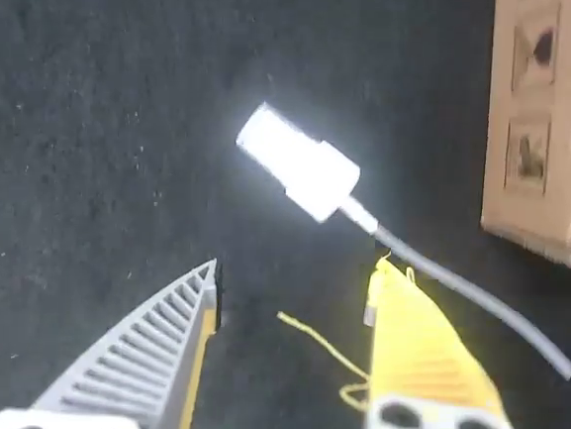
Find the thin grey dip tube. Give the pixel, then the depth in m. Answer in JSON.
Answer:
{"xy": [468, 295], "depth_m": 0.179}

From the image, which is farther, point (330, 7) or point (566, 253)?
point (330, 7)

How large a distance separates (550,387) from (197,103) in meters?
0.18

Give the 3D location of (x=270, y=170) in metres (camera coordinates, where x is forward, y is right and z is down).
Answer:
(0.171, -0.006, -0.017)

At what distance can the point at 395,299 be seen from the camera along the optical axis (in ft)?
0.37

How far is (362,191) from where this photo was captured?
0.17 metres

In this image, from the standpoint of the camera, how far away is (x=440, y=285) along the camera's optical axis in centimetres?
17.9

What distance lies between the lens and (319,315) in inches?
7.01

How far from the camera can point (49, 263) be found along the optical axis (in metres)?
0.17

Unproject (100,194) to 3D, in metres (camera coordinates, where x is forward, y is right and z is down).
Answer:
(0.169, -0.070, -0.008)

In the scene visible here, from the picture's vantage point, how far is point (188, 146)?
0.17 m

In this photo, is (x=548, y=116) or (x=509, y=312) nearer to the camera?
(x=548, y=116)

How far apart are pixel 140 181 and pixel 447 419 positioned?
13.3cm

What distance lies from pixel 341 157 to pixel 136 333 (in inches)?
4.07

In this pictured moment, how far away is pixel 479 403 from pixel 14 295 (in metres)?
0.17

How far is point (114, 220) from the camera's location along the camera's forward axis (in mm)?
171

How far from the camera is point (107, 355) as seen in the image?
3.54 inches
